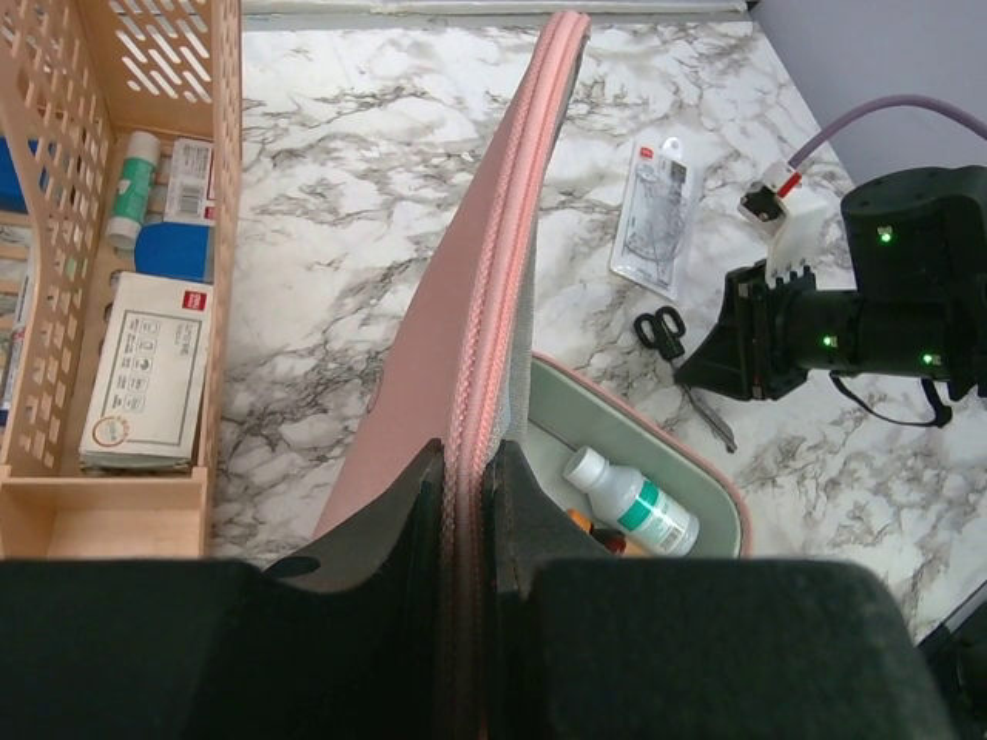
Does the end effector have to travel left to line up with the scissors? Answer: No
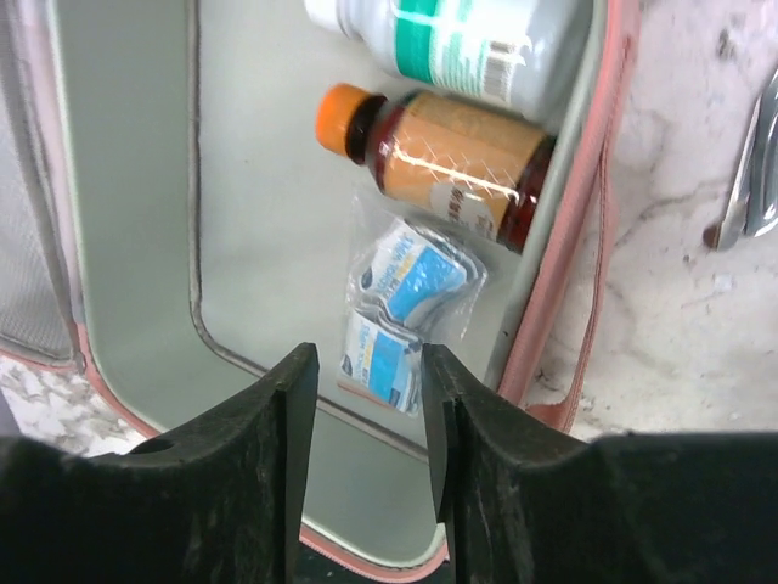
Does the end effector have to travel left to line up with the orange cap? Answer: Yes
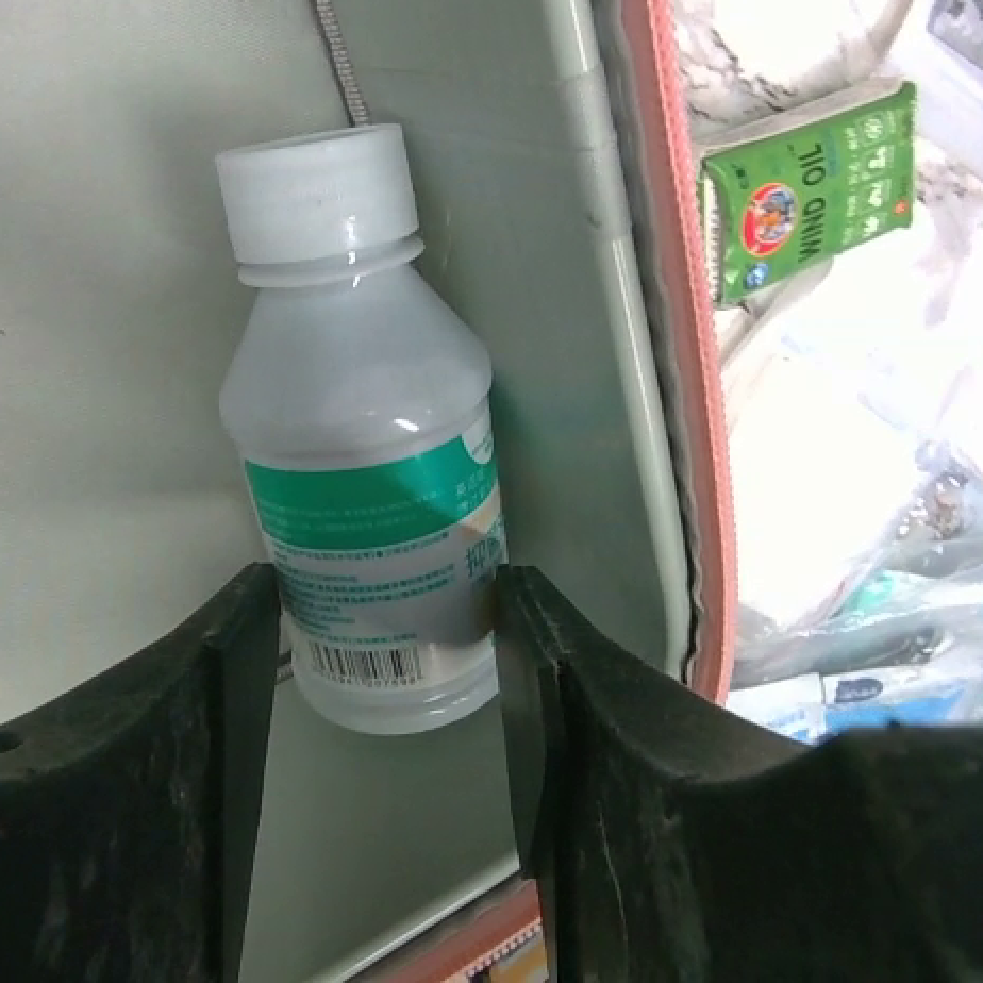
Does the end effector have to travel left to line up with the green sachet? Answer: No
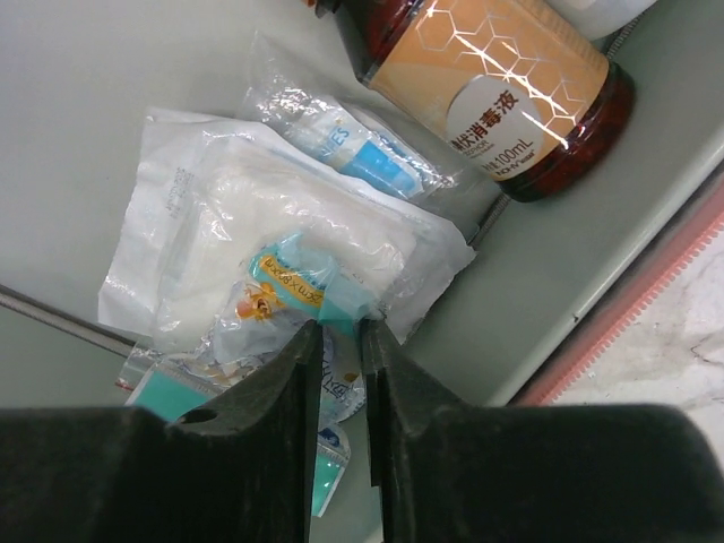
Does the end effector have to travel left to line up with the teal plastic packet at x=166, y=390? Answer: Yes
